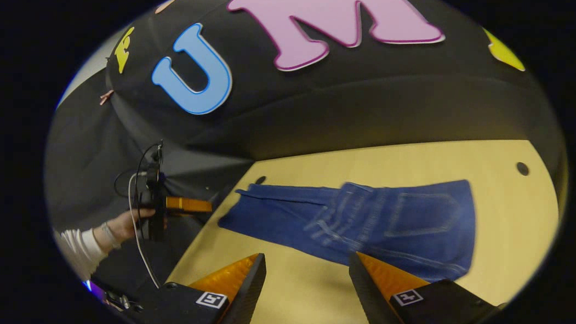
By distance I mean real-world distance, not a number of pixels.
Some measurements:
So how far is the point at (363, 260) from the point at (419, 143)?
Roughly 17.3 in.
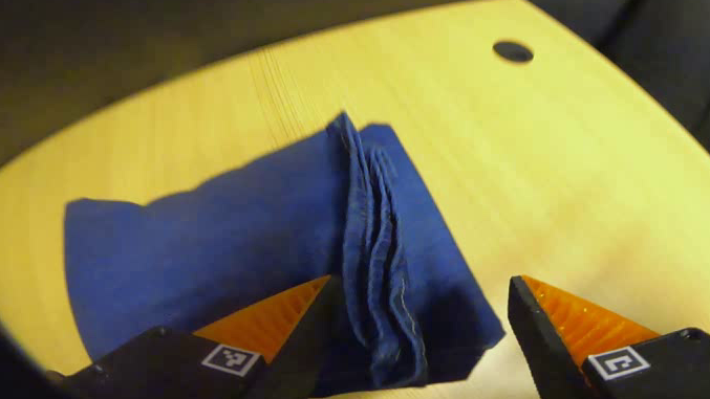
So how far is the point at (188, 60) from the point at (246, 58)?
Roughly 3.0 in.
